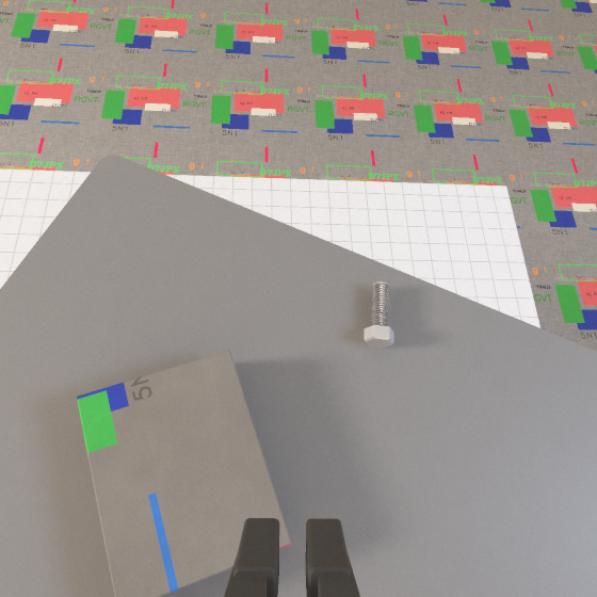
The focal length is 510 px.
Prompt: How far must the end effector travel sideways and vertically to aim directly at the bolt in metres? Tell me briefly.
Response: Just 0.061 meters right and 0.039 meters up.

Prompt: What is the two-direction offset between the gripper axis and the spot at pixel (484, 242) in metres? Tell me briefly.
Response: The offset is 0.156 meters right and 0.099 meters up.

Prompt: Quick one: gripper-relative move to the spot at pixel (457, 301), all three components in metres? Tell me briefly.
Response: Should be 0.126 meters right, 0.051 meters up and 0.283 meters forward.

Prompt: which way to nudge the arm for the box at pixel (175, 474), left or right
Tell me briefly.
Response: Easy: left.

